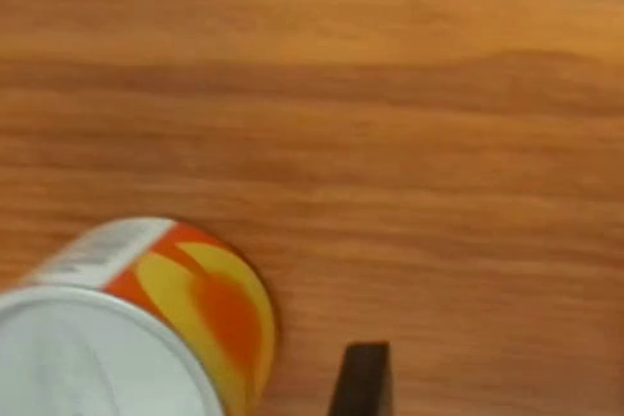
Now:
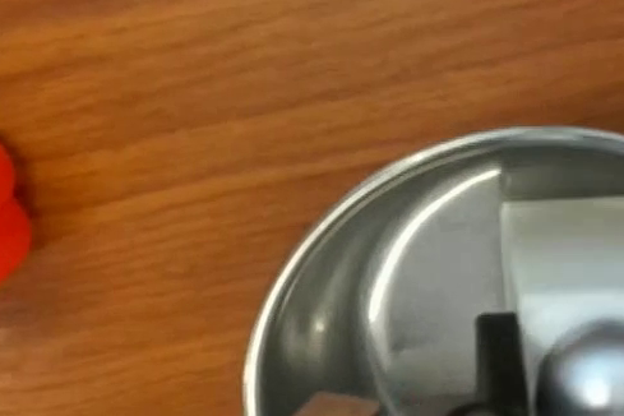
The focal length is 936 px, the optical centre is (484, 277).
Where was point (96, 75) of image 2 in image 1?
out of view
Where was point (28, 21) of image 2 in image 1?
out of view
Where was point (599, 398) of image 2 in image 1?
out of view
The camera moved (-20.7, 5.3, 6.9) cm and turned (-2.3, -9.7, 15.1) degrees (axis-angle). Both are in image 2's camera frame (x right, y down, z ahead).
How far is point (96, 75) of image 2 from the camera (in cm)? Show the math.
Same point in image 1: out of view, so can't triangulate
Depth ≈ 21.2 cm
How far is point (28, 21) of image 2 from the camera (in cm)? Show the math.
Same point in image 1: out of view, so can't triangulate
Depth ≈ 20.8 cm
